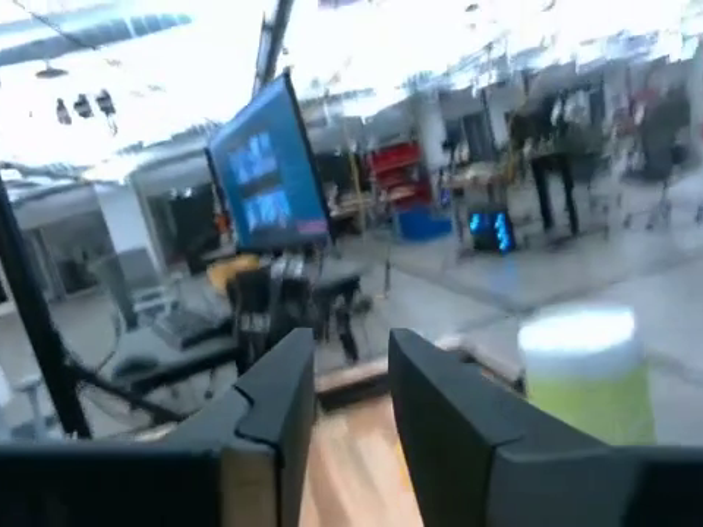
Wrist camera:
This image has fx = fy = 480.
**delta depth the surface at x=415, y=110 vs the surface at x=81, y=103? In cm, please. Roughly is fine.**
123

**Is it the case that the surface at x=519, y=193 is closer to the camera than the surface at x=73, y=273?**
No.

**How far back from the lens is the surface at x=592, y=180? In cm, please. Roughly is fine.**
472

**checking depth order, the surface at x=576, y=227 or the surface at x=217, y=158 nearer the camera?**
surface at x=217, y=158

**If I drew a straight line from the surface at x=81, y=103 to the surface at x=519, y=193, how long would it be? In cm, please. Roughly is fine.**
420

